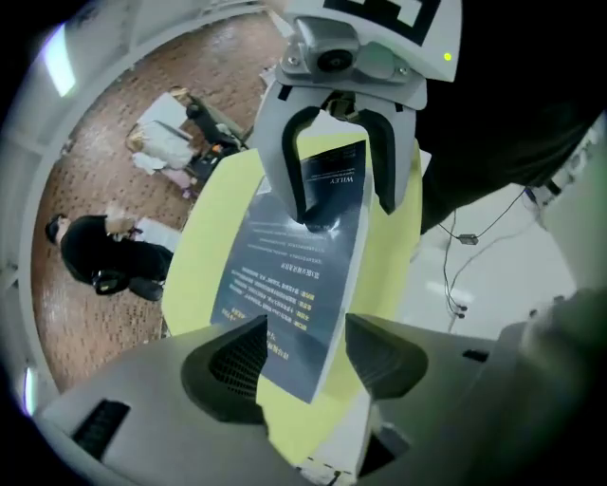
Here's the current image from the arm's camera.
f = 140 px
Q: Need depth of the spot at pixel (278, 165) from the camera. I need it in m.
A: Around 0.115 metres
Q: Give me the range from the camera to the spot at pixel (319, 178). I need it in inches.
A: Around 6.3 inches
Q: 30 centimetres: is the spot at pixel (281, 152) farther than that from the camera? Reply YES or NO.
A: NO
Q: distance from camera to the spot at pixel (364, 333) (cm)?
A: Around 8.1 centimetres
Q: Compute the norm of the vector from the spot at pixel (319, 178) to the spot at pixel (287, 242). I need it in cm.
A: Around 8.3 centimetres
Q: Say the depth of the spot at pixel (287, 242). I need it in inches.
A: Around 6.2 inches
